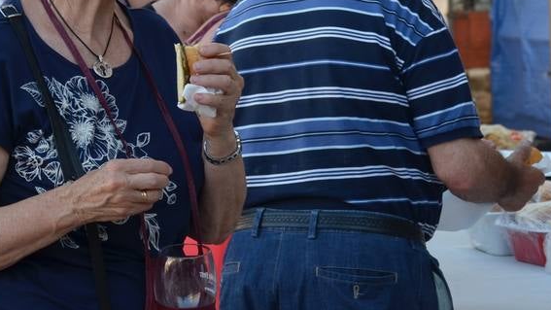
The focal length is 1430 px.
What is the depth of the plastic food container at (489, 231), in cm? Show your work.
Edge pixels: (492, 211), (492, 256)
True size ≈ 12.2 cm
Apparent size = 256 - 211 = 45 px
Distance = focal length × true size / apparent size = 1430 × 12.2 / 45 = 387.7 cm
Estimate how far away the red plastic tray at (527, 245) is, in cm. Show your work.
Edge pixels: (507, 234), (547, 234)
True size ≈ 10.3 cm
Apparent size = 547 - 507 = 40 px
Distance = focal length × true size / apparent size = 1430 × 10.3 / 40 = 368.2 cm
